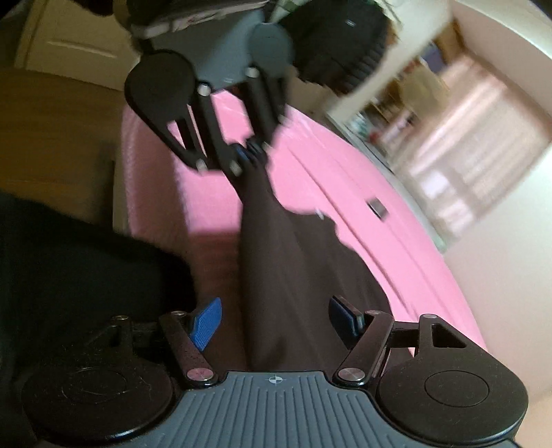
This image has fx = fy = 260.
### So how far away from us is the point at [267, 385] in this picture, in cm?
Approximately 5.4 cm.

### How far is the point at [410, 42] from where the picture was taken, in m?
It's 1.345 m away.

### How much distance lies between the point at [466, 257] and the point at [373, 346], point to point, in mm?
My estimate is 1389 mm.

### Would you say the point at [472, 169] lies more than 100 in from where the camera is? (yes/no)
no

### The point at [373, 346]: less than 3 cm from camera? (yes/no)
no

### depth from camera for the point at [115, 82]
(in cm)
Approximately 108.8 cm.

